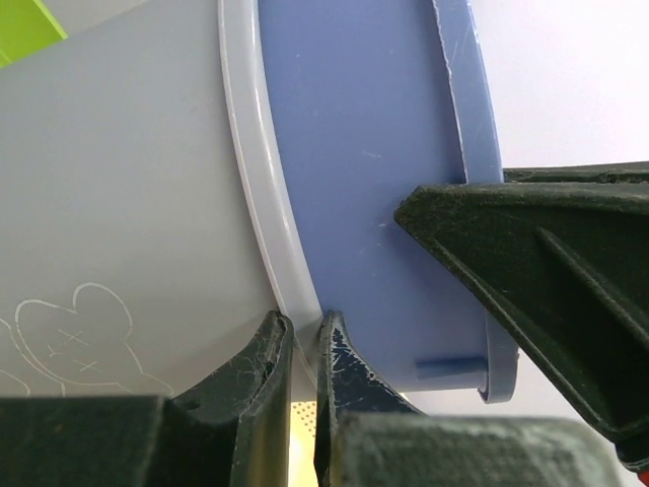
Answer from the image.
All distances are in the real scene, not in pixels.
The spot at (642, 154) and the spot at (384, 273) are 47 centimetres apart.
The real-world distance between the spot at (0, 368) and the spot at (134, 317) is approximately 7 centimetres.
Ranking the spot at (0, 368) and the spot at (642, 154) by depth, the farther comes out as the spot at (642, 154).
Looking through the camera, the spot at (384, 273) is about 14 centimetres away.
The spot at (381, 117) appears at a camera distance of 13 centimetres.
